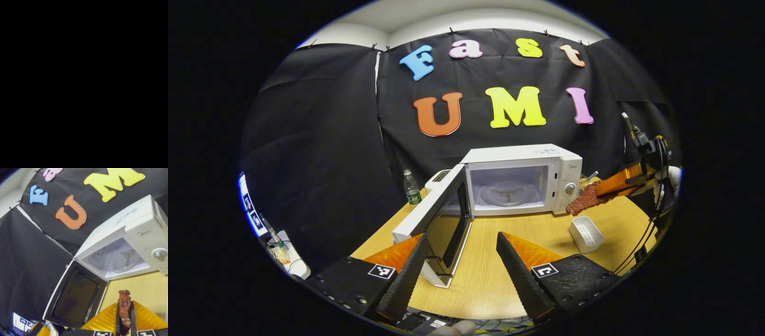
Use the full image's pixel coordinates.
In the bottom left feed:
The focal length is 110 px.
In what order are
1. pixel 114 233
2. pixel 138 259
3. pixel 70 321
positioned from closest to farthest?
pixel 114 233 → pixel 70 321 → pixel 138 259

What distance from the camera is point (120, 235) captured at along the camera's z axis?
27.6 cm

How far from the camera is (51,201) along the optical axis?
88.7 cm

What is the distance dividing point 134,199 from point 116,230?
1.591 feet

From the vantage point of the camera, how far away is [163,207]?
461mm

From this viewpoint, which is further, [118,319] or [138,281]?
[138,281]

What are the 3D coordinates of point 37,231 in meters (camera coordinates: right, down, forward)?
(-0.613, -0.298, 1.209)

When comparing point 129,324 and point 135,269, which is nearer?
point 129,324

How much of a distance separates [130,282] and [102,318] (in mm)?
406

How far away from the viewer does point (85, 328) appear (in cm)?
6.9

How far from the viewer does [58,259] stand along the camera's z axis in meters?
1.203

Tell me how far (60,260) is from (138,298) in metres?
1.010

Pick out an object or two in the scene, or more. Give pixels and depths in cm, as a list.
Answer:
- food (124, 310): 8.8 cm

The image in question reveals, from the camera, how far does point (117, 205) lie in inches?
25.66

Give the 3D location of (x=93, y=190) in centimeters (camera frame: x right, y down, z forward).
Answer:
(2.2, -52.6, 66.1)

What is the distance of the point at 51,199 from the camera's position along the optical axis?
0.875 metres

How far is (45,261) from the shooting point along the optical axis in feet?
3.676

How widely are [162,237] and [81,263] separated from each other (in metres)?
0.376
